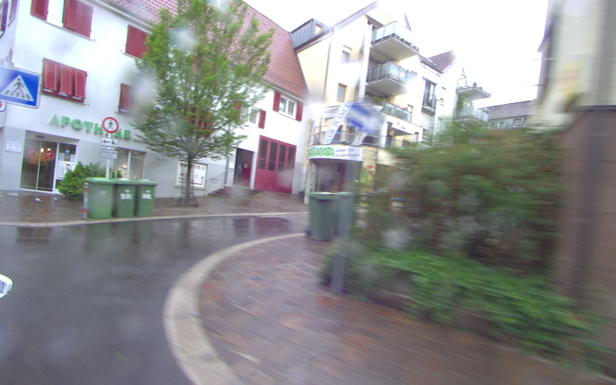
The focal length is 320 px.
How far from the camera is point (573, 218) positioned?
333 cm

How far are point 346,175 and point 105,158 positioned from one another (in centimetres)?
1312

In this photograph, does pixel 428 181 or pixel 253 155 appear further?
pixel 253 155

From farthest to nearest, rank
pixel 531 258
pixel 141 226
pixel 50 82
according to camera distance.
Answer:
pixel 50 82 > pixel 141 226 > pixel 531 258

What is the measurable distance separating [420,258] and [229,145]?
11.4 meters

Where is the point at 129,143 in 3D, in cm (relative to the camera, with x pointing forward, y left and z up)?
(1462, 830, 255)

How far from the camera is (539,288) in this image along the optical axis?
3552mm

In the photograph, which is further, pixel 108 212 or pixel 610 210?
pixel 108 212

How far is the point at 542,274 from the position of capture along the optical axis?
3.86 metres

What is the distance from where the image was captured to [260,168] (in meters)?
21.1

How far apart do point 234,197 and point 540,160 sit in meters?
15.3

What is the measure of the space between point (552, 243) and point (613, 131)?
4.21ft

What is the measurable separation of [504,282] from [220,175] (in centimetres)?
1683

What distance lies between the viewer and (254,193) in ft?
60.6

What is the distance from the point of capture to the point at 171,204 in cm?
1413

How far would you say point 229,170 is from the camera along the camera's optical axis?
62.1 ft

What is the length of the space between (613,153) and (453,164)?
1.52 metres

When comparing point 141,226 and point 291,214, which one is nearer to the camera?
point 141,226

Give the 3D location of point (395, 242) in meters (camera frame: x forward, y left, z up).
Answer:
(4.65, -1.26, -0.59)

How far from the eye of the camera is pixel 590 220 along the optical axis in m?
3.12

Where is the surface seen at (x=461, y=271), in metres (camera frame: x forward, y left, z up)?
(3.82, -1.83, -0.82)

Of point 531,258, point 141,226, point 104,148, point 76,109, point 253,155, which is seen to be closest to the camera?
point 531,258

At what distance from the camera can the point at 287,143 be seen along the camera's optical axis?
22638 mm
